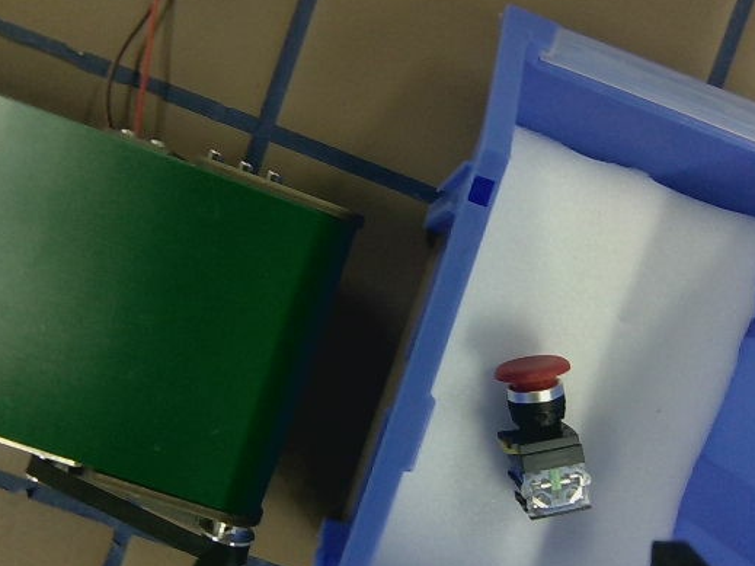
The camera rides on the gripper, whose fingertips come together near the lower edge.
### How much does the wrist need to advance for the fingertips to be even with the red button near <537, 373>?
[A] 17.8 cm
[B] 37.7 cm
A

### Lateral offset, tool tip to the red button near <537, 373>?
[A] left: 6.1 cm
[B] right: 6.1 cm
B

